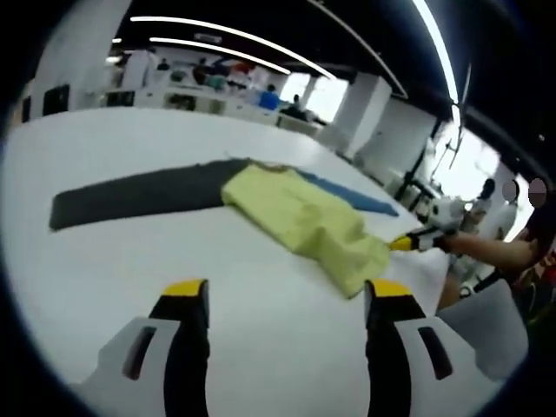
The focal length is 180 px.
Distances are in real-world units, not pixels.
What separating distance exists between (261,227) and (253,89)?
282.9 cm

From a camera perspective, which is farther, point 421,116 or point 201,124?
point 421,116

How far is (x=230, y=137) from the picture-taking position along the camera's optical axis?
0.609 metres

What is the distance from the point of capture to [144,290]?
0.421ft

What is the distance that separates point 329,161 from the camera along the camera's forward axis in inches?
33.47

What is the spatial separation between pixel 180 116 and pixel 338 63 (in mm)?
5065

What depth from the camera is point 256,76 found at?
4.983 metres

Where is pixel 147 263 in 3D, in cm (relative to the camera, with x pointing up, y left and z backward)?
(-6.6, 15.2, -15.3)

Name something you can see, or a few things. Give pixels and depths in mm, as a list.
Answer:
- long dark grey strip (130, 195): 213 mm

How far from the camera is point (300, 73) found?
5253 mm

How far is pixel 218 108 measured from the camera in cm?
212.8

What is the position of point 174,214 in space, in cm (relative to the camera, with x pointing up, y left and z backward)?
(-1.4, 16.0, -23.1)

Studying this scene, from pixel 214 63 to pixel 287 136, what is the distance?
5524 mm

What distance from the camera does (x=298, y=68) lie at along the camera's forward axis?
506.0cm

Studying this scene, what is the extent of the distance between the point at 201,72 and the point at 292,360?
628.3 cm

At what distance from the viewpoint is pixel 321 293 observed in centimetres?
21.7

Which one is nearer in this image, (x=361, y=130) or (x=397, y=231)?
(x=397, y=231)

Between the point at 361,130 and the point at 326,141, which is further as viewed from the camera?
the point at 361,130
